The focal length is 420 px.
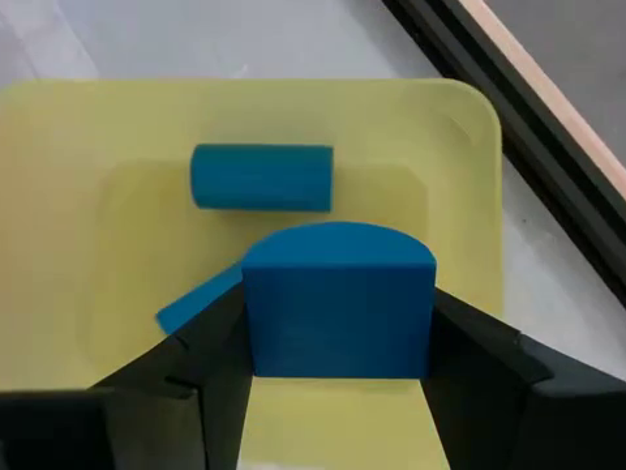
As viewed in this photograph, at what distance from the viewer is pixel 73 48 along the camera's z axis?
230 mm

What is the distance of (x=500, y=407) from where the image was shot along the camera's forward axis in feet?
0.23

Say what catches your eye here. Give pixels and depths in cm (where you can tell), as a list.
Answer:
- yellow bin [459,156]
- dark blue block [335,303]: 8.6 cm

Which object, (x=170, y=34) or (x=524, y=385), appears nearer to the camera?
(x=524, y=385)

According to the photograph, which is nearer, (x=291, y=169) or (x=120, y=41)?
(x=291, y=169)

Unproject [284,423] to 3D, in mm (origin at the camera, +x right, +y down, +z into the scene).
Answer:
(-13, 87, 196)

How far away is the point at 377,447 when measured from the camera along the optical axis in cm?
19.3

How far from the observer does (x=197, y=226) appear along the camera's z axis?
0.688 ft

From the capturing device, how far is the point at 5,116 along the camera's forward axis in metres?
0.15

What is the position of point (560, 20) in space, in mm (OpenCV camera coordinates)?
(577, -501, 996)

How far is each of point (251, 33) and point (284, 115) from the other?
8.4 cm

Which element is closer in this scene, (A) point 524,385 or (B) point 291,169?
(A) point 524,385

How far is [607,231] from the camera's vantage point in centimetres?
19.0

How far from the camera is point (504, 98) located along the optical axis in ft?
0.66

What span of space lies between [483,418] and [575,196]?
0.16 metres

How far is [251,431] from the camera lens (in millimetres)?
197

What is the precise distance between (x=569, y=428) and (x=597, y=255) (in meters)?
0.17

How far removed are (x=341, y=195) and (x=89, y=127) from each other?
11.5cm
